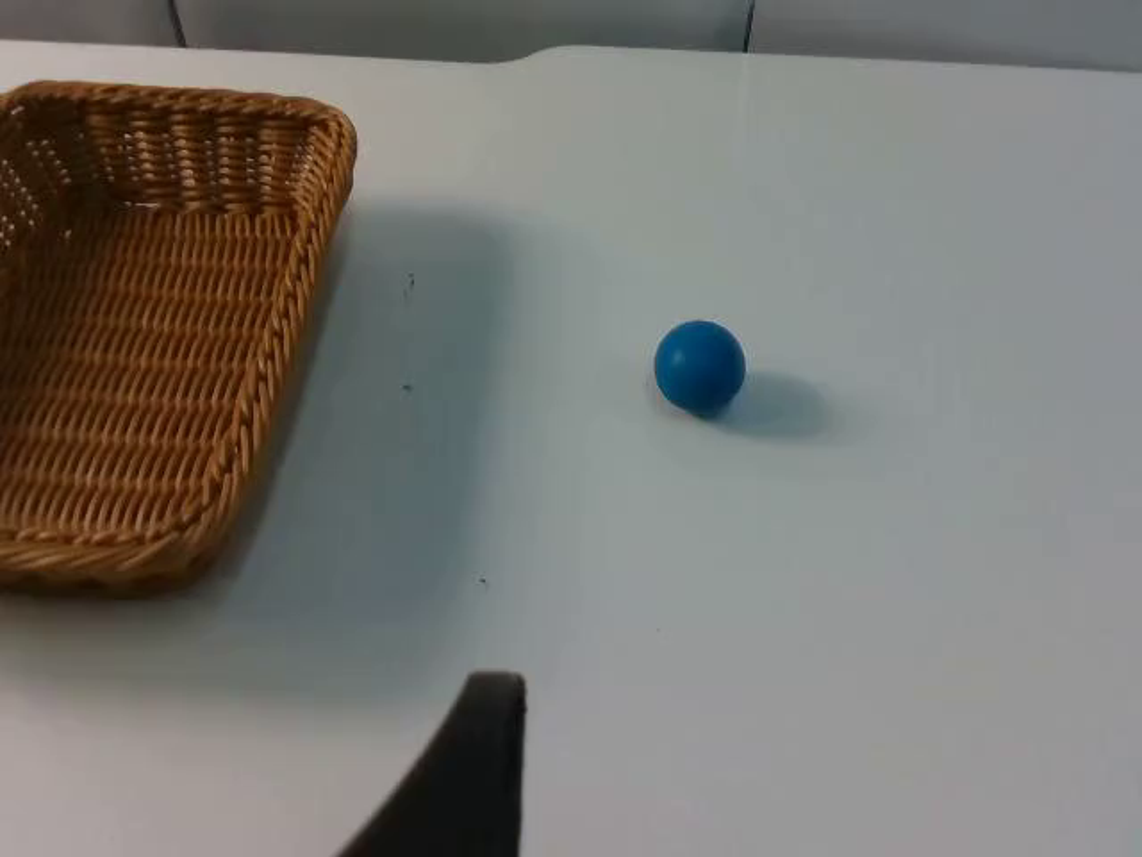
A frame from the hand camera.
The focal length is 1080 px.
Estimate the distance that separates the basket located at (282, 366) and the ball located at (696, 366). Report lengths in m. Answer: 0.177
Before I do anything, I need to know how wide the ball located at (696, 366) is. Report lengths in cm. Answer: 4.3
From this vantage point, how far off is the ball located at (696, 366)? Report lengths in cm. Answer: 48.2
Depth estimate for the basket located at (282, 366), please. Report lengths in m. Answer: 0.444
